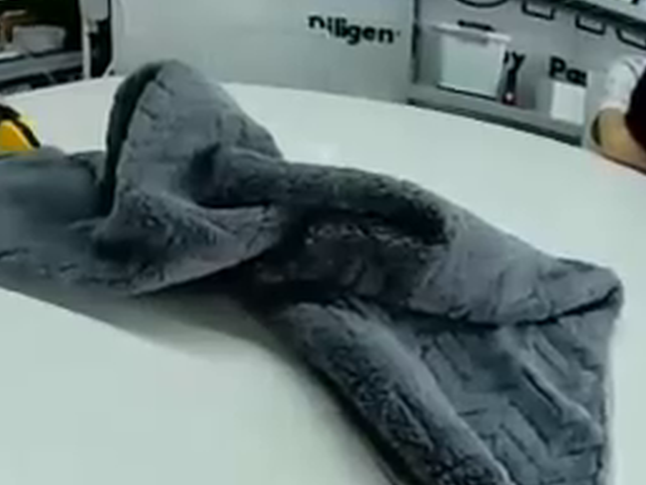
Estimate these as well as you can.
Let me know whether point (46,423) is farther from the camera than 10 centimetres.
Yes.
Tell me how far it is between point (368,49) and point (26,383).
~261 centimetres.
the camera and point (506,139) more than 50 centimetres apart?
Yes.
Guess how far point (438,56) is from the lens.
~210 centimetres.
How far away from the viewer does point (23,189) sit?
~34 centimetres.
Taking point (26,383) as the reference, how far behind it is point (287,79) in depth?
~247 centimetres.
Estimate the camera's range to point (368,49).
~256 centimetres.
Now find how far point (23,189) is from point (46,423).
~23 centimetres.
